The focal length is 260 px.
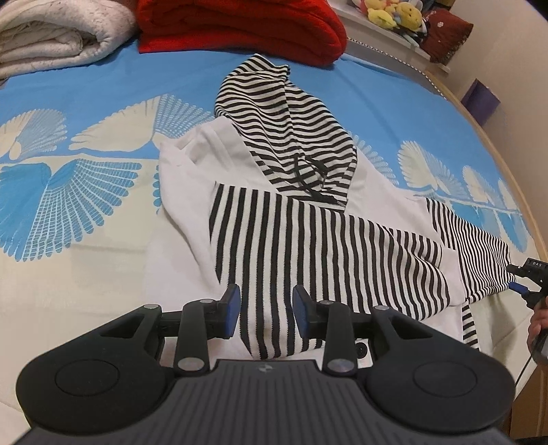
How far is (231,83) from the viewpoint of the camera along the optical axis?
1.376ft

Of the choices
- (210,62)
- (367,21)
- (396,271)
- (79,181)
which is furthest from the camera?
(367,21)

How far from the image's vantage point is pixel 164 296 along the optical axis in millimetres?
242

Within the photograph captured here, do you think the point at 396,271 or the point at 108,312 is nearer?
the point at 108,312

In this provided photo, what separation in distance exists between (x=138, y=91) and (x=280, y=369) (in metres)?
0.50

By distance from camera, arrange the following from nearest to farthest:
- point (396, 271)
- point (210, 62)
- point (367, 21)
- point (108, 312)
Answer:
1. point (108, 312)
2. point (396, 271)
3. point (210, 62)
4. point (367, 21)

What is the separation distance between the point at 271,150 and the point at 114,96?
31.8cm

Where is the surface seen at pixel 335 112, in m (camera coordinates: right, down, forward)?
(0.148, -0.260, 0.508)

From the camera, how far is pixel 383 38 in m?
0.91

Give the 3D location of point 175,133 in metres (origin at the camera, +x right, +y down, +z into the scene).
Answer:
(-0.141, -0.147, 0.354)

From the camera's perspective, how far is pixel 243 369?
0.06 m

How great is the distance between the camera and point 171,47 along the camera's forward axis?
0.48 m

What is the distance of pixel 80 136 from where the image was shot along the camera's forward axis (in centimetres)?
30.1

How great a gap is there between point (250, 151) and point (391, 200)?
24.7cm

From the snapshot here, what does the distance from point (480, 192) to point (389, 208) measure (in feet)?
1.56

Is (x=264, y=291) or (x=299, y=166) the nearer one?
(x=264, y=291)

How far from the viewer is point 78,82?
0.36 m

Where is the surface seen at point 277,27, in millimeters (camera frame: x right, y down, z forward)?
(23, -506, 490)

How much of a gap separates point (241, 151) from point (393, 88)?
72.0 centimetres

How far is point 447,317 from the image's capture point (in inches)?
12.41

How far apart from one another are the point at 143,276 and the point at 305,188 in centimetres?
24.1

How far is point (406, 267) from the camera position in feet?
1.08

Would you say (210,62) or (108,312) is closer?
(108,312)
